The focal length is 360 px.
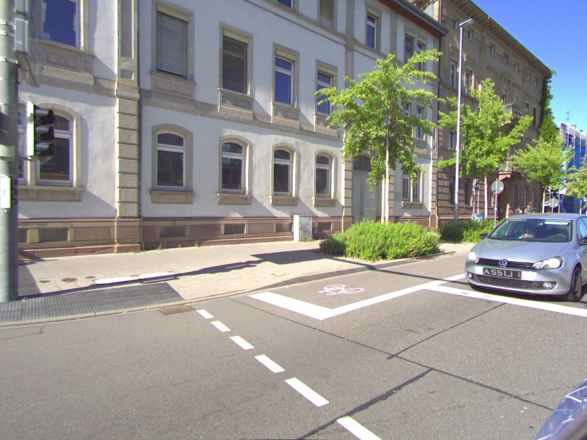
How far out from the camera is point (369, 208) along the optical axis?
19519 millimetres

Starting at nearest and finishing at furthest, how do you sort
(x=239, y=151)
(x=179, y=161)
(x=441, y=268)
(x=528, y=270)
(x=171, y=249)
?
(x=528, y=270)
(x=441, y=268)
(x=171, y=249)
(x=179, y=161)
(x=239, y=151)

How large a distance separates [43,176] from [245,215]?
256 inches

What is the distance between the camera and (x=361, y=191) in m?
19.0

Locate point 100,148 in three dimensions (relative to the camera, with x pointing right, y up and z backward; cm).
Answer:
(-554, 197, -1032)

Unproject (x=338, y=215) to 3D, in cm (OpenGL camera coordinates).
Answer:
(213, 23, -1725)

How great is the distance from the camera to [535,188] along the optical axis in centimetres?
3587

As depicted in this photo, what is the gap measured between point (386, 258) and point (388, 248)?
31 centimetres

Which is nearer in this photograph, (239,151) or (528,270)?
(528,270)

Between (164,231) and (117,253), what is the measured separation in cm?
187

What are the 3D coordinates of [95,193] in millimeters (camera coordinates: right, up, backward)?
(-5673, 721, -10282)

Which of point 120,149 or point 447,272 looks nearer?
point 447,272

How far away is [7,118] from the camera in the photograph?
5.72m

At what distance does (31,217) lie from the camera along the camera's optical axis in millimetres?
9287

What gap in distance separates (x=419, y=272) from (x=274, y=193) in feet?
23.9

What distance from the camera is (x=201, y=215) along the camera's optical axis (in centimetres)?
1268

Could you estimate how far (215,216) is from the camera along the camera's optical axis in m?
13.0

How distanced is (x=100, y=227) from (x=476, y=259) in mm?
9650

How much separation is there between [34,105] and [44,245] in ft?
16.5

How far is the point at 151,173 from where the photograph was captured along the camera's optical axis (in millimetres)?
11453

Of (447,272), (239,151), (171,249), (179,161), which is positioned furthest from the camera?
(239,151)

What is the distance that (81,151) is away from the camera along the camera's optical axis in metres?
9.98

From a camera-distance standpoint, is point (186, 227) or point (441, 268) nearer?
point (441, 268)
